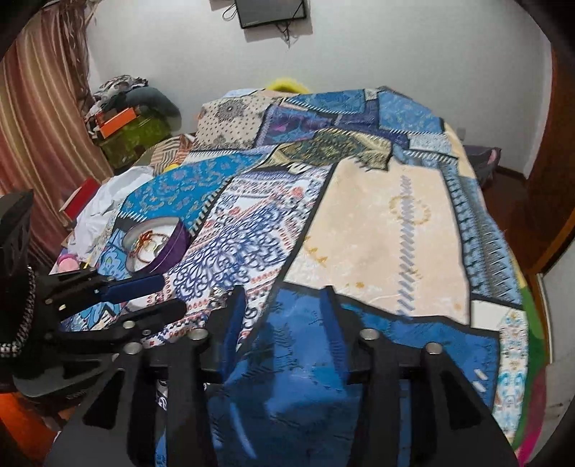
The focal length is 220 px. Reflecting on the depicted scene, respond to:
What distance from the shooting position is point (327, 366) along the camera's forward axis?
118 millimetres

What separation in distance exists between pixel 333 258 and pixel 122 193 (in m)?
0.915

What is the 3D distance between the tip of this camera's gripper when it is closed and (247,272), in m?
0.062

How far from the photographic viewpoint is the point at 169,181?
1.233 feet

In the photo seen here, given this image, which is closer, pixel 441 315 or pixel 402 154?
pixel 441 315

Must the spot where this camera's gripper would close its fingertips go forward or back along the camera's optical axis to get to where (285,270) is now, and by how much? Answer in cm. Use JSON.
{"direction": "forward", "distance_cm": 5.2}

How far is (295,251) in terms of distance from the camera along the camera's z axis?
195 millimetres

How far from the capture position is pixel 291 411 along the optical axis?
0.094m

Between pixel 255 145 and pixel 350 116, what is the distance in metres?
0.297

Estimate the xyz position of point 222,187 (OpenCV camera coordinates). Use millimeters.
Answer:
(-90, -79, 332)

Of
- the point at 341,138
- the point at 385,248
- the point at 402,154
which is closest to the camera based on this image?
the point at 385,248

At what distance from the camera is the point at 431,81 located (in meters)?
0.865

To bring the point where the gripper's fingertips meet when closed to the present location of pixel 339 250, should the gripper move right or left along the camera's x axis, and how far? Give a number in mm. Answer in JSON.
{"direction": "right", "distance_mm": 51}

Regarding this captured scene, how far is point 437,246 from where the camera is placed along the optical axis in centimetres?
18.6

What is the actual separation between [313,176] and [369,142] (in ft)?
0.773

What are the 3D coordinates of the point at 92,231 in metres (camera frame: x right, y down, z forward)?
(-0.684, -0.023, 0.592)

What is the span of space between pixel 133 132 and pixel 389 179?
5.341 ft

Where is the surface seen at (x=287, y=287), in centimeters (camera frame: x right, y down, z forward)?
(0.5, 3.8, 16.9)

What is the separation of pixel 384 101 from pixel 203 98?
1335 mm

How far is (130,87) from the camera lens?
1068 millimetres

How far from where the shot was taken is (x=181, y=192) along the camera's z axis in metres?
0.356

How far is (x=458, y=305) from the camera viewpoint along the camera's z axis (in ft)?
0.435

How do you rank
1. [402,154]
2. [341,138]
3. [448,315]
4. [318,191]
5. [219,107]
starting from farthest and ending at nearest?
[219,107]
[341,138]
[402,154]
[318,191]
[448,315]

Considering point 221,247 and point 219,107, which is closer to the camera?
point 221,247

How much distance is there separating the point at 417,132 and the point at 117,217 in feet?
2.423

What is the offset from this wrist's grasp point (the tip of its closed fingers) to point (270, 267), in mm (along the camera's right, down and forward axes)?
(-9, -12, 57)

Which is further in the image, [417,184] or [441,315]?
[417,184]
